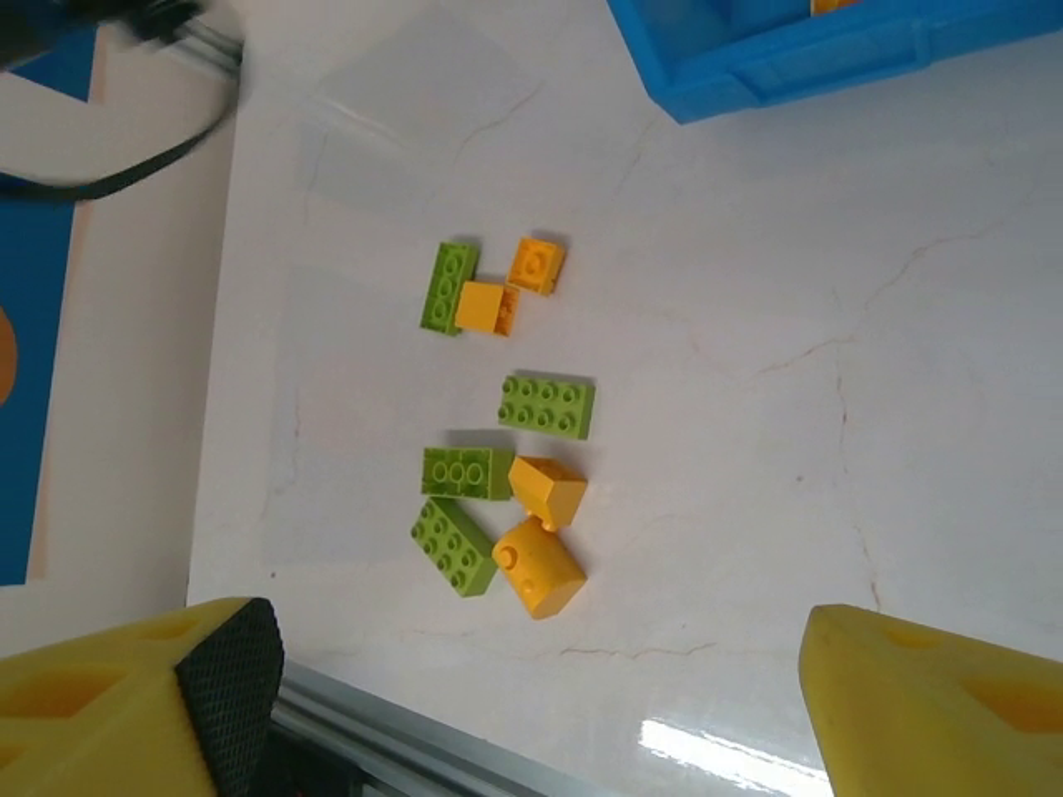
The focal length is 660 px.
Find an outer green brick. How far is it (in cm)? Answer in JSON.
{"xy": [455, 472], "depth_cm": 41.7}
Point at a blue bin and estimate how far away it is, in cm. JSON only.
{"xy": [710, 57], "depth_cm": 28.8}
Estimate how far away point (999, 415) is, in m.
0.25
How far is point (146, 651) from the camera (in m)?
0.07
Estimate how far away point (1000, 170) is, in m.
0.26
